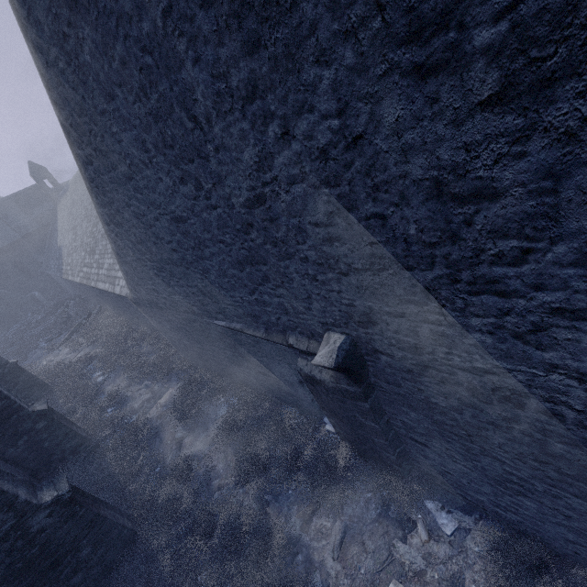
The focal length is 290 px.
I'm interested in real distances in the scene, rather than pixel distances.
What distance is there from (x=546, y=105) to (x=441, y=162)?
18.0 inches

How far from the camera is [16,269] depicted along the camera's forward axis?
34.7 meters

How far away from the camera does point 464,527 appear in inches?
164

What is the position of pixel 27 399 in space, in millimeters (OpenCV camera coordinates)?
(-11617, 4619, 12797)

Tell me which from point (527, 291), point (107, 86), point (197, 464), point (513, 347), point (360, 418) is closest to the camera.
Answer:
point (527, 291)

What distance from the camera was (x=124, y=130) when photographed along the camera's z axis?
11.7 ft

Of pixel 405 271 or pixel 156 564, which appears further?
pixel 156 564

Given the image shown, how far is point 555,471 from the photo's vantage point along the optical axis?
2645 mm

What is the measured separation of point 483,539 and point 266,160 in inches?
216

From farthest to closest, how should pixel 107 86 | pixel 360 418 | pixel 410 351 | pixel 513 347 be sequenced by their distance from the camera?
pixel 360 418 → pixel 107 86 → pixel 410 351 → pixel 513 347

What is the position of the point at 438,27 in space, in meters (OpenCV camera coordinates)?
(0.62, -1.14, 1.25)

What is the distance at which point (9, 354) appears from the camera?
21656mm

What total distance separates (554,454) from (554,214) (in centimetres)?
229

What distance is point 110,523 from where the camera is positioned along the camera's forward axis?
217 inches

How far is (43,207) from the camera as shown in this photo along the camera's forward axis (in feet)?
121

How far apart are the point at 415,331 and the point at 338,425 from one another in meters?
3.12

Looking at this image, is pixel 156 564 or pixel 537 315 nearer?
pixel 537 315

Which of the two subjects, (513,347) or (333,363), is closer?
(513,347)

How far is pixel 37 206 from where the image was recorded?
36.6 metres

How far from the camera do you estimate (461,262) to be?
1.89m

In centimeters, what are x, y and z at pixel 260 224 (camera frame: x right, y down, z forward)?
(-36, -74, 313)

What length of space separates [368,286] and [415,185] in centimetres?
105

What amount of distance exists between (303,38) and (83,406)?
563 inches
